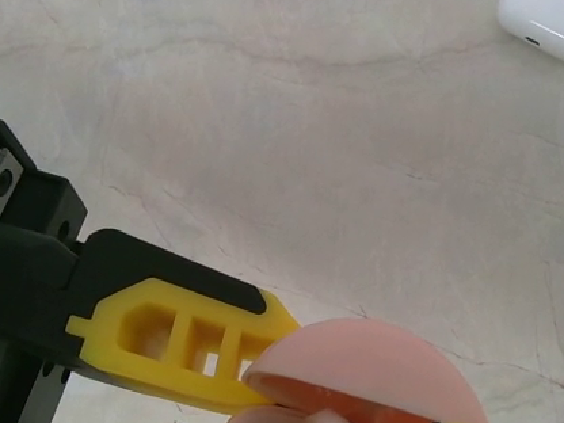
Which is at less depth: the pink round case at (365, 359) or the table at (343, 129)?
pink round case
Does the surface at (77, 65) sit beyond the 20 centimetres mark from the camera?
Yes.
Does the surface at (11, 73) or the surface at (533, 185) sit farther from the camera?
surface at (11, 73)
